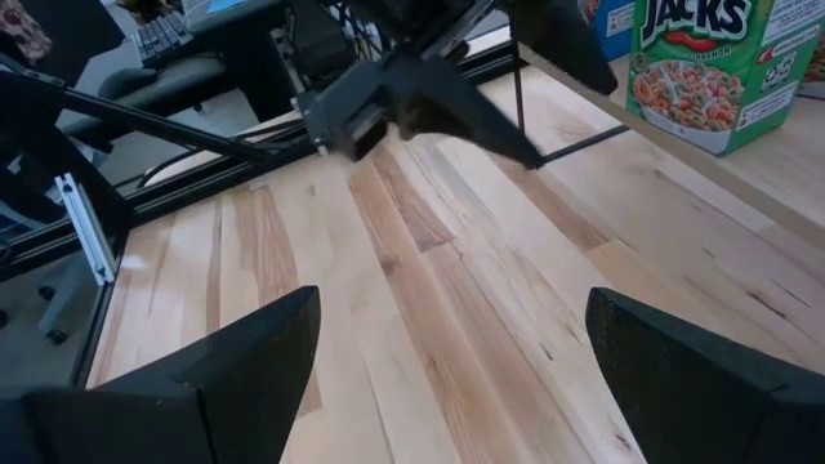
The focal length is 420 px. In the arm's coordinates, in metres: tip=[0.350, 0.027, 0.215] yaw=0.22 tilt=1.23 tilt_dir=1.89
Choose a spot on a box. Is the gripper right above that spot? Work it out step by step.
Box: pixel (719, 50)
Where the gripper would land: below the picture
Offset right in the picture ~ 0.136 m
Offset up in the picture ~ 0.139 m
Picture right, in the arm's axes = (cos(yaw), sin(yaw)) = (cos(0.22), sin(0.22)) = (0.976, 0.218)
Picture up, in the arm's axes = (-sin(yaw), cos(yaw)) = (-0.218, 0.976)
Move = offset right * picture right + offset up * picture up = 0.136 * (0.976, 0.218) + 0.139 * (-0.218, 0.976) = (0.102, 0.165) m
Target = tip + move = (0.350, 0.027) + (0.102, 0.165) = (0.452, 0.192) m
Length of the move = sqrt(0.102**2 + 0.165**2) = 0.194 m
Lined up (within 0.02 m)? 0.194 >= 0.02, so no
